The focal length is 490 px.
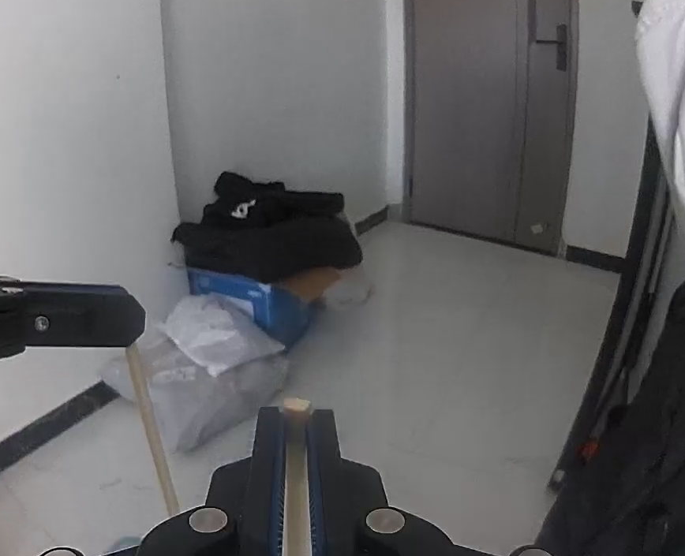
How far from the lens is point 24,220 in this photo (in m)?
0.909

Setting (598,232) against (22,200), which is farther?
(598,232)

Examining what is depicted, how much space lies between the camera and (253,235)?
1231 millimetres

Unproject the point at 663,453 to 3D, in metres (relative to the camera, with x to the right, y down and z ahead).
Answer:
(0.219, 0.114, 0.260)

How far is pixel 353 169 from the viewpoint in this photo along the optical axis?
86.74 inches

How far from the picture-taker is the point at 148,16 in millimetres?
1048

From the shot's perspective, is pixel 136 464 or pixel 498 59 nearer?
pixel 136 464

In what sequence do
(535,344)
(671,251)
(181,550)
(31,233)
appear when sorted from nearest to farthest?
(181,550) < (671,251) < (31,233) < (535,344)

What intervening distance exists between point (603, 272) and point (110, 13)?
2185 mm

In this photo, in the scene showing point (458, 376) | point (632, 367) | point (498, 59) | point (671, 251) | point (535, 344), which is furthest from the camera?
point (498, 59)

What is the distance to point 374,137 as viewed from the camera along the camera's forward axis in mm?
2307

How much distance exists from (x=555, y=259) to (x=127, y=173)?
6.233 ft

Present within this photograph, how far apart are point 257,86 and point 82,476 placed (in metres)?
1.289

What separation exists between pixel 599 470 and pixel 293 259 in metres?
1.079

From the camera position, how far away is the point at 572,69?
1868 mm

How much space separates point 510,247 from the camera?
7.625 feet

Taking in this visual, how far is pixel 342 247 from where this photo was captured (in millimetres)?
1508

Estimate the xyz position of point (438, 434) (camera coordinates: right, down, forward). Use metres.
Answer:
(0.244, 0.386, 1.157)

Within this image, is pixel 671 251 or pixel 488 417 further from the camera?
pixel 488 417

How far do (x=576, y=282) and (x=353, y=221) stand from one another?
107.5 cm

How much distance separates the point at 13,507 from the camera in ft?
2.729

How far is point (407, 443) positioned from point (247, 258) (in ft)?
2.001

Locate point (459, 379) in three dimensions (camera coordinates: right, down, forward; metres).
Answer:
(0.342, 0.291, 1.363)
